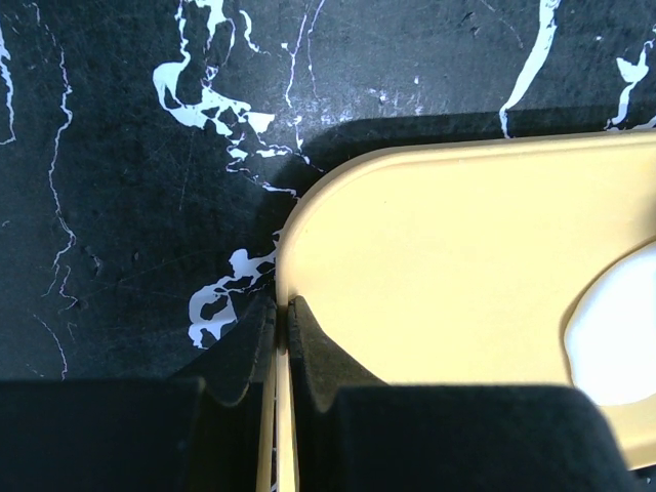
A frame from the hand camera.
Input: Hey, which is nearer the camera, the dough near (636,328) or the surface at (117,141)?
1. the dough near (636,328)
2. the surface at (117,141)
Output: 2. the surface at (117,141)
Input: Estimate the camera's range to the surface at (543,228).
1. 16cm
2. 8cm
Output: 1. 16cm
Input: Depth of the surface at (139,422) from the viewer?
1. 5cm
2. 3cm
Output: 2. 3cm
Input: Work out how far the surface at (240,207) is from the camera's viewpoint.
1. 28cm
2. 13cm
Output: 2. 13cm
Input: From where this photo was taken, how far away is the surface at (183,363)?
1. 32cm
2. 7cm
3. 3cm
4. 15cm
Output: 4. 15cm
